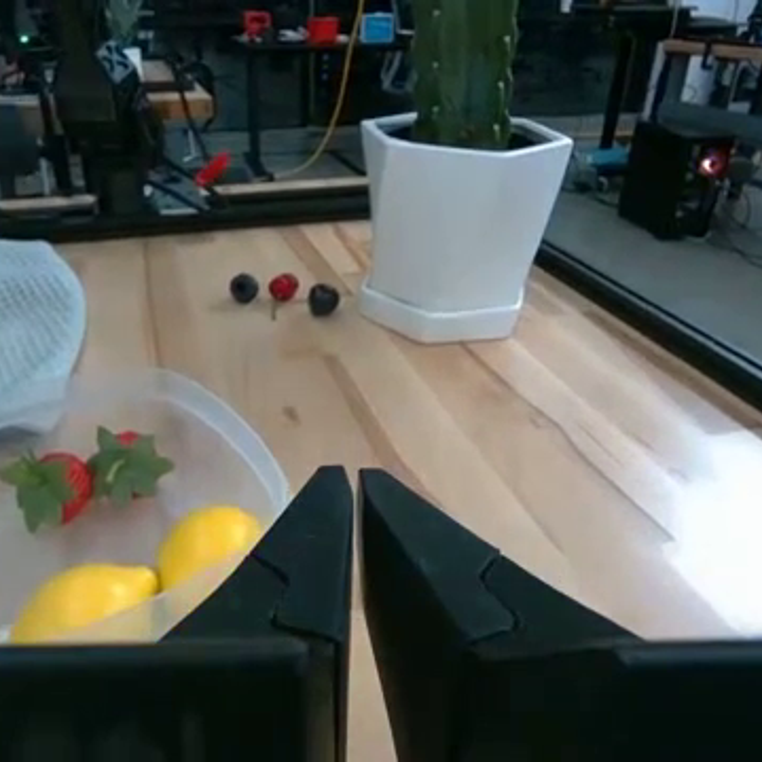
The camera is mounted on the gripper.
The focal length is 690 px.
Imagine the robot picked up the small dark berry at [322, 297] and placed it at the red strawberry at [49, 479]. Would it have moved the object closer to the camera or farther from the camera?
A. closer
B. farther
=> A
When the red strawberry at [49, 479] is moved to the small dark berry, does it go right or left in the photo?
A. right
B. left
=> A
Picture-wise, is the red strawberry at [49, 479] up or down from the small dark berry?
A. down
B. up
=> A
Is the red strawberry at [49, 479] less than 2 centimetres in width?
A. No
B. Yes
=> A
